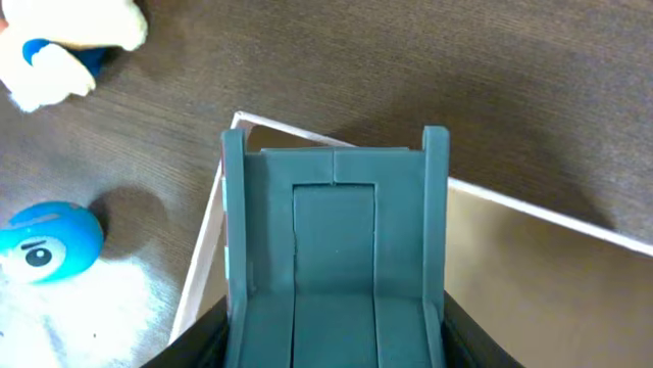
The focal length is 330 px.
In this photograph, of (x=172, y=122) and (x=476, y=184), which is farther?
(x=172, y=122)

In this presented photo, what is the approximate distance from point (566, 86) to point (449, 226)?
102 millimetres

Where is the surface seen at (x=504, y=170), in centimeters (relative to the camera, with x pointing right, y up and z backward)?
(10.7, 0.7, -19.4)

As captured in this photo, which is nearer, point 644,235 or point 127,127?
point 644,235

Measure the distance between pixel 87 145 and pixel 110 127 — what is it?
0.028 m

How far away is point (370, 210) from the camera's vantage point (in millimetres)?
79

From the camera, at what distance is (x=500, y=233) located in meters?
0.195

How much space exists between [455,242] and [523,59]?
114 millimetres

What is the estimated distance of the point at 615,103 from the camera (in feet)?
0.589

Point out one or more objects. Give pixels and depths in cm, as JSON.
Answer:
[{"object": "grey-and-yellow toy truck", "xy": [336, 257], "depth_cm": 8.0}]

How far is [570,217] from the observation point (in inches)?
7.34

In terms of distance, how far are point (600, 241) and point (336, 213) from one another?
7.31 inches

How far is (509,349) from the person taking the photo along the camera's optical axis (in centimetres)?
19.7

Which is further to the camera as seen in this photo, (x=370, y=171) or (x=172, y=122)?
(x=172, y=122)

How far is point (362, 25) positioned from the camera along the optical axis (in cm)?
21.2

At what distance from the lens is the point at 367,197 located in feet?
0.261

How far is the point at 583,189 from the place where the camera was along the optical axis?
18.5cm

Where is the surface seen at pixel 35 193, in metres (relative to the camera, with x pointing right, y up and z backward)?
(-0.251, -0.010, -0.285)
